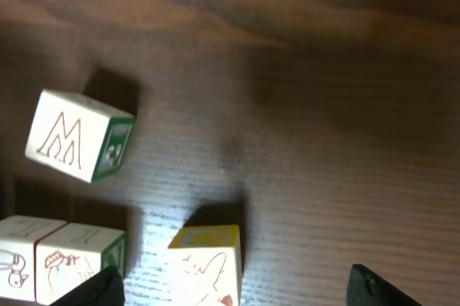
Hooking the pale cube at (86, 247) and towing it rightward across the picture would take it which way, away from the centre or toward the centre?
toward the centre

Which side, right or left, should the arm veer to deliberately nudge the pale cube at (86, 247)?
left

